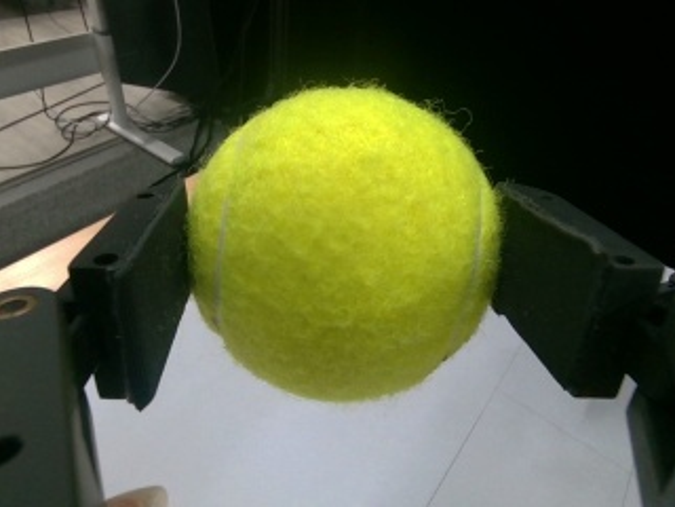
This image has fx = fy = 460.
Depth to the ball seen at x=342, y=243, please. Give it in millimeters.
66 mm

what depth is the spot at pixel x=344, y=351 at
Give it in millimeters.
72 mm

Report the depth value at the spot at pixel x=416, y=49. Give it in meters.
1.28 m

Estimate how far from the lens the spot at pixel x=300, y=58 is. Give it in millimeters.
1467 mm

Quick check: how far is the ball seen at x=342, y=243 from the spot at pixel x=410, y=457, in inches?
11 in

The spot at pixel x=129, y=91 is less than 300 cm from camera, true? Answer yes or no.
yes

